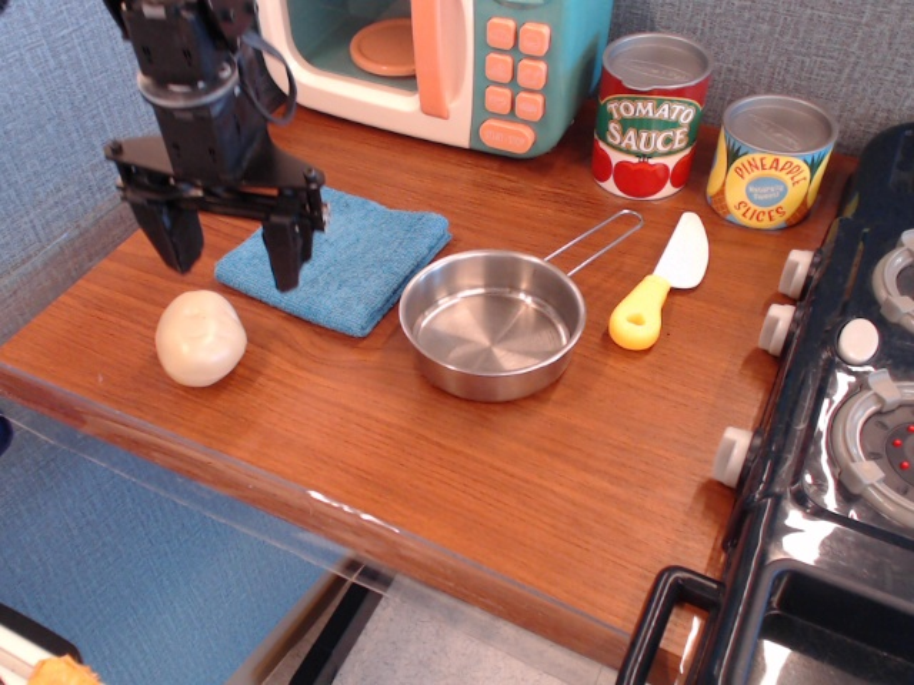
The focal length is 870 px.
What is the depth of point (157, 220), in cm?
40.1
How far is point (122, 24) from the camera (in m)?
0.333
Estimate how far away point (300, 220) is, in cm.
39.3
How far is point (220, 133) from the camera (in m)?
0.358
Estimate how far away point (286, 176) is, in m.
0.378
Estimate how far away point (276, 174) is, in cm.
37.8
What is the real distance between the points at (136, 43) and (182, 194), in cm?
8.2
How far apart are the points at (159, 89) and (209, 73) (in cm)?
2.2
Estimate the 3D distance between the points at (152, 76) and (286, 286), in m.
0.115
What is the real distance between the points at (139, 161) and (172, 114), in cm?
4.1
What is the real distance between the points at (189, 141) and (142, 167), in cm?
3.6
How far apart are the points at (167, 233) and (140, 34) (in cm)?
10.6
